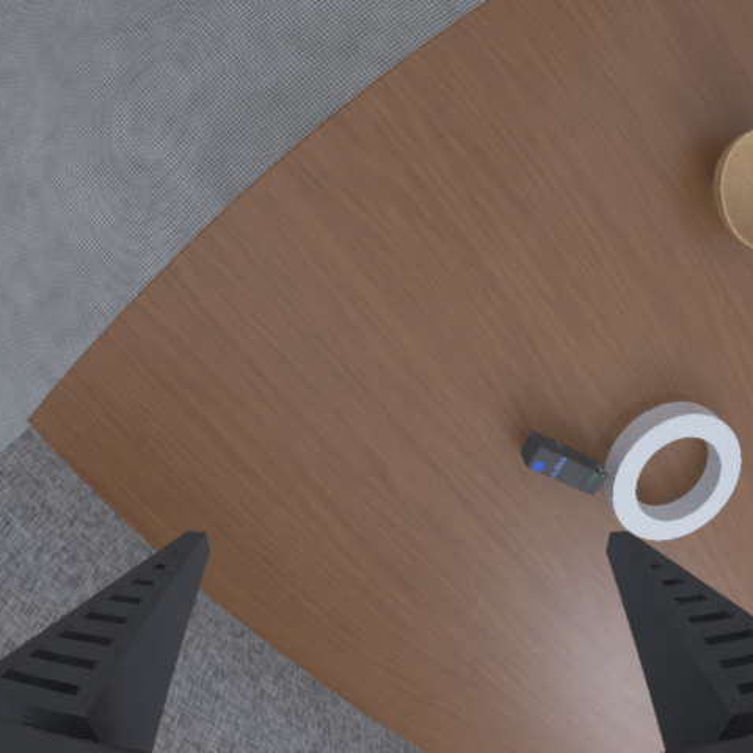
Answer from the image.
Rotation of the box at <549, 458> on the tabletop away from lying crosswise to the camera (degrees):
26
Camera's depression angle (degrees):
69
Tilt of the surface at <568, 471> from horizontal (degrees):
0
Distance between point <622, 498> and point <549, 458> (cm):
7
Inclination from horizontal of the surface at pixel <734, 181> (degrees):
0
